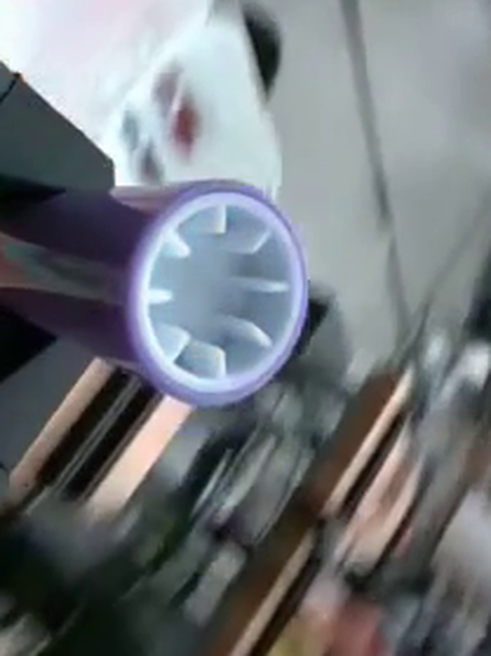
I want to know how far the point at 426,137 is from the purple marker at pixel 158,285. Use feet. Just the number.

11.8

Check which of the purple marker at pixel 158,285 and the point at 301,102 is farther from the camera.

point at 301,102

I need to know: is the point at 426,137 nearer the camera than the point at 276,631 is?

No

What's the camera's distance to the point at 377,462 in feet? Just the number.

5.7

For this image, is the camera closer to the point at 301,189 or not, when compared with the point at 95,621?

No

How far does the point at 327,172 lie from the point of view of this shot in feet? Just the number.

9.3

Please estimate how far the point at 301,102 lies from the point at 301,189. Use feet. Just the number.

1.3

